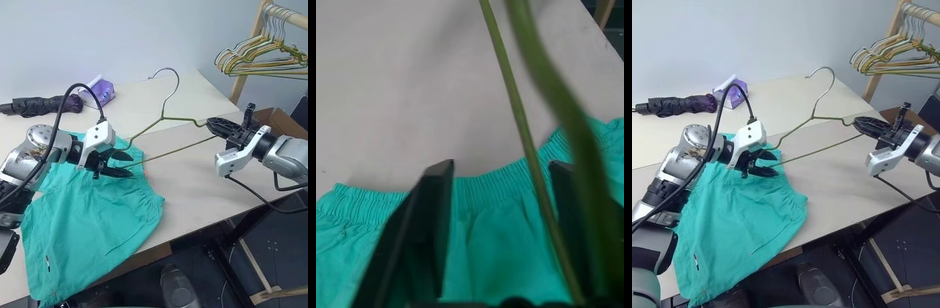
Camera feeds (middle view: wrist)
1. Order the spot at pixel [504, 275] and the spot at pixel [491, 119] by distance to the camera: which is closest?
The spot at pixel [504, 275].
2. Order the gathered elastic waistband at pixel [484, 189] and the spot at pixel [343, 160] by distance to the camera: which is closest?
The gathered elastic waistband at pixel [484, 189].
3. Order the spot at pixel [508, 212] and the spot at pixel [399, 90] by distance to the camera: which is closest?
The spot at pixel [508, 212].
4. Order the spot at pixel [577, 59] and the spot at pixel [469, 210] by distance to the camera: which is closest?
The spot at pixel [469, 210].
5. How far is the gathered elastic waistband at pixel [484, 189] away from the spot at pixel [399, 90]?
147 mm.
